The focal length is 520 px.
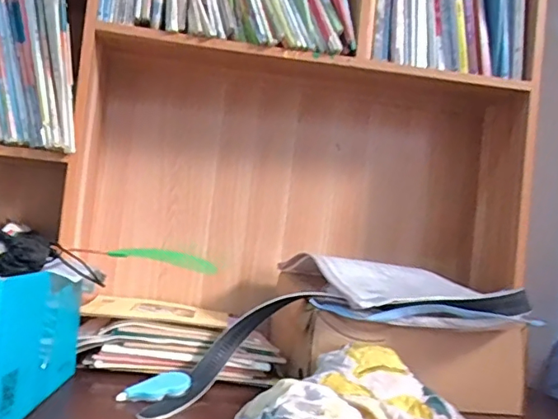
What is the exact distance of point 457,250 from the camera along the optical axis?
1289 millimetres

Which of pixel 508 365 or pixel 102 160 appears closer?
pixel 508 365

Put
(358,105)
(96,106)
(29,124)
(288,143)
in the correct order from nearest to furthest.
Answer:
(29,124) < (96,106) < (358,105) < (288,143)

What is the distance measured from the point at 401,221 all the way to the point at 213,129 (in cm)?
50.9

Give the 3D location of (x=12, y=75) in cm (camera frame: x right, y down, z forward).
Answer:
(-42.3, -21.3, 79.9)

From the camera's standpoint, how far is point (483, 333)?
0.81 meters

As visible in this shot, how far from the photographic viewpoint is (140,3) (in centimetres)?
83.6

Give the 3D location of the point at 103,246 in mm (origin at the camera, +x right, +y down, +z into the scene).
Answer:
(-350, 73, 1013)

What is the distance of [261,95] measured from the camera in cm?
100.0

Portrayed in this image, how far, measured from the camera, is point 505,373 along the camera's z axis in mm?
835

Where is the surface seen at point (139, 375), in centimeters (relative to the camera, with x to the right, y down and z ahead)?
(-21.6, 25.8, 79.2)

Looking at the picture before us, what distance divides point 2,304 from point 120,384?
0.35 meters

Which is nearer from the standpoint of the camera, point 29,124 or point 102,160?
point 29,124

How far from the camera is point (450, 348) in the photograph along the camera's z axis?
0.81m

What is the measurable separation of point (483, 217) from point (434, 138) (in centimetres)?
24.1

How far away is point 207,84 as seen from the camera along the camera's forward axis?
98.8cm

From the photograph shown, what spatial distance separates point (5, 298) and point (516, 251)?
45.65 inches

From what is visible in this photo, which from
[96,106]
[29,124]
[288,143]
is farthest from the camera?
[288,143]

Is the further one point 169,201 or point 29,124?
point 169,201

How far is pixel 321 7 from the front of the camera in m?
0.88

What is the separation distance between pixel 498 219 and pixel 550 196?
0.11 meters

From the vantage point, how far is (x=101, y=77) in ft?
3.06

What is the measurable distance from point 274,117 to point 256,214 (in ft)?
0.66
